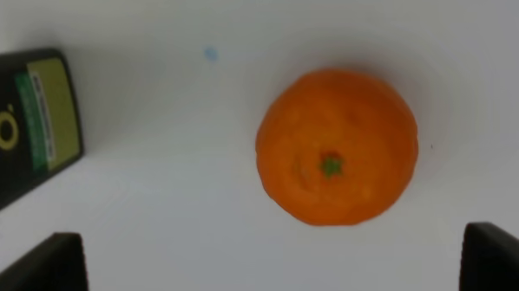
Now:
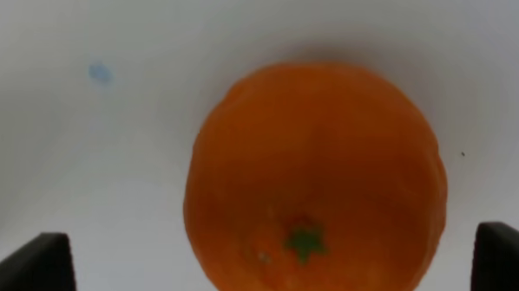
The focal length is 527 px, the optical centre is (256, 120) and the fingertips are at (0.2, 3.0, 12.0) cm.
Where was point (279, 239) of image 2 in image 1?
[316, 163]
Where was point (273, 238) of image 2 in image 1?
[313, 162]
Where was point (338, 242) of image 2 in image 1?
[350, 170]
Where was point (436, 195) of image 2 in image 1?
[410, 155]
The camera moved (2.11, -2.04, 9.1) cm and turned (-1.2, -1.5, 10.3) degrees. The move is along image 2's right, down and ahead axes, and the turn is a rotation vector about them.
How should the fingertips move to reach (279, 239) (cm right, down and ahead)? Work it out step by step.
Match in image 1: (316, 163)
Lens distortion: small
Corrected for the turn = (316, 163) rotated by (1.2, 1.5, -10.3) degrees = (336, 139)
Shift in y = 139 - 239 = -100 px
Pixels from centre = 139 - 120 = 19 px
Depth = (focal length * move down - pixels from centre * move ahead) / shift = (527 * (-2.04) - 19 * 9.1) / (-100) = (-1075.08 - 172.9) / (-100) = -1247.98 / (-100) = 12.5 cm
Right of the camera = (x - centre x) * depth / focal length = (279 - 256) * 12.5 / 527 = 0.5 cm
Down from the camera = (y - centre y) * depth / focal length = (239 - 120) * 12.5 / 527 = 2.8 cm
From the fingertips = (right, down, depth) - fingertips = (0.5, 2.8, 12.5) - (0.2, 3.0, 12.0) = (0.3, -0.2, 0.5) cm
Between the fingers? maybe
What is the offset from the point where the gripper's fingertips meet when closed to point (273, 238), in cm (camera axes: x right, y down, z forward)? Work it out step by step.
Match in image 1: (313, 162)
Lens distortion: small
Corrected for the turn = (313, 162) rotated by (1.2, 1.5, -10.3) degrees = (332, 139)
Shift in y = 139 - 238 = -99 px
Pixels from centre = 139 - 120 = 19 px
Depth = (focal length * move down - pixels from centre * move ahead) / shift = (527 * (-2.04) - 19 * 9.1) / (-99) = (-1075.08 - 172.9) / (-99) = -1247.98 / (-99) = 12.6 cm
Right of the camera = (x - centre x) * depth / focal length = (273 - 256) * 12.6 / 527 = 0.4 cm
Down from the camera = (y - centre y) * depth / focal length = (238 - 120) * 12.6 / 527 = 2.8 cm
From the fingertips = (right, down, depth) - fingertips = (0.4, 2.8, 12.6) - (0.2, 3.0, 12.0) = (0.2, -0.2, 0.6) cm
Between the fingers? maybe
